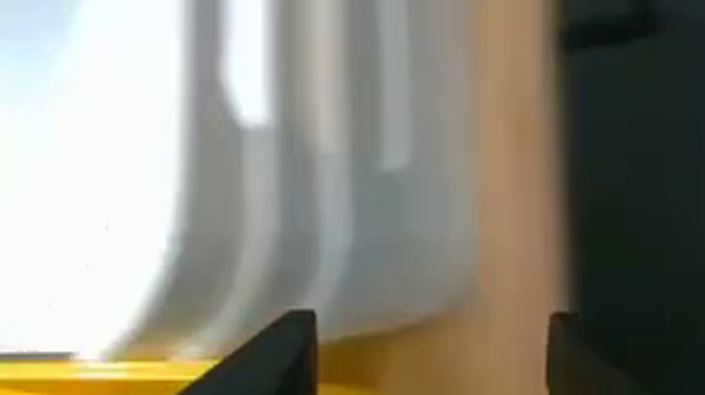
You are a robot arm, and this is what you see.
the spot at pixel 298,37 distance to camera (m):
0.16
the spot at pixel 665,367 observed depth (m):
0.33
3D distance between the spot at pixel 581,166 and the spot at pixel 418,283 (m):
0.19
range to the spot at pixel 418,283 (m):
0.21
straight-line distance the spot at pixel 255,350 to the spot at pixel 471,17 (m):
0.18
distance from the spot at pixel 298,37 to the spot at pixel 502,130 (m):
0.09
